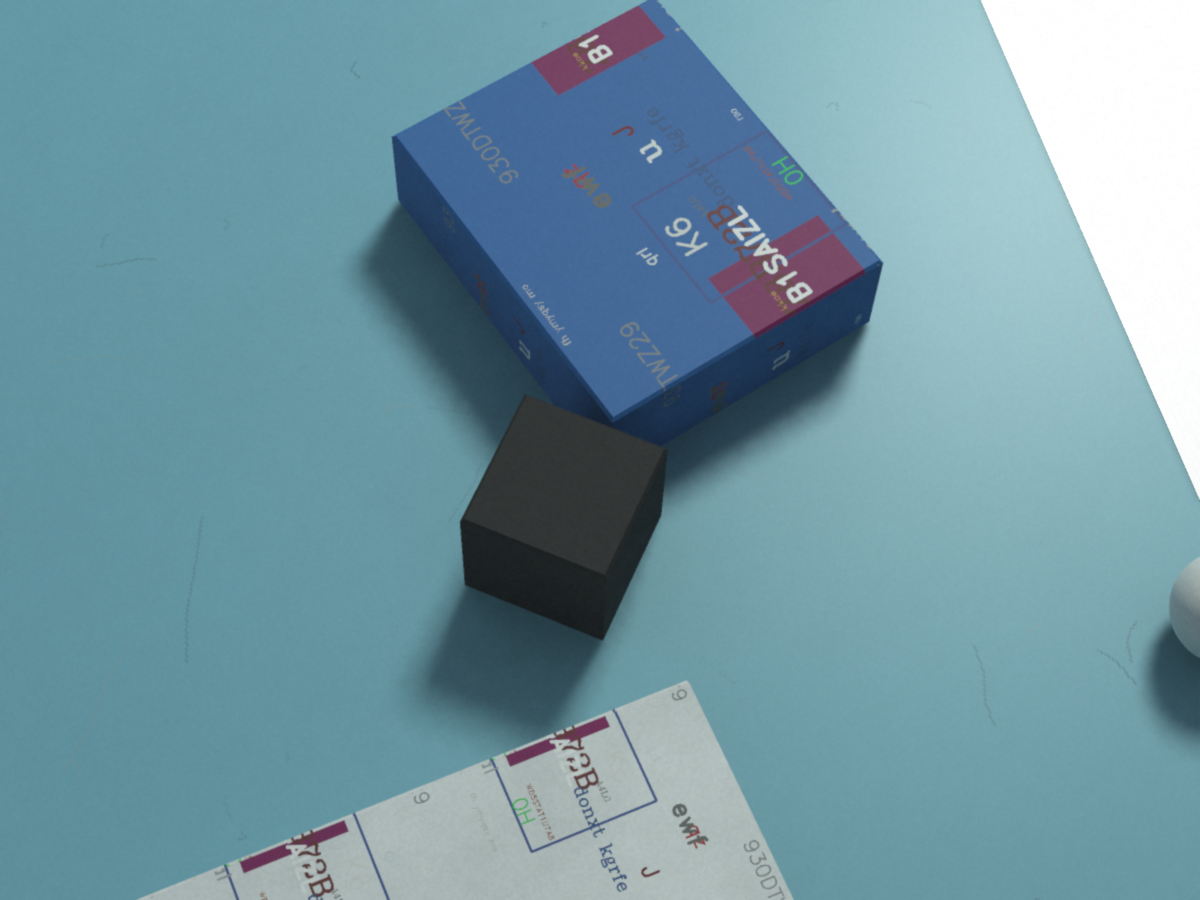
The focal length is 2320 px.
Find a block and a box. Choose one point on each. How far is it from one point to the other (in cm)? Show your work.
Block: pixel (563, 516), depth ≈ 49.7 cm
Box: pixel (635, 228), depth ≈ 53.8 cm
Gap in the image plane ≈ 6.8 cm
Depth gap = 53.8 − 49.7 = 4.1 cm
Total distance = √(gap in the image plane² + depth gap²) = √(6.8² + 4.1²) = 7.9 cm
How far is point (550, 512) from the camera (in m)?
0.50
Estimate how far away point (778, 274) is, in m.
0.53
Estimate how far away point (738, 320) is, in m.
0.53
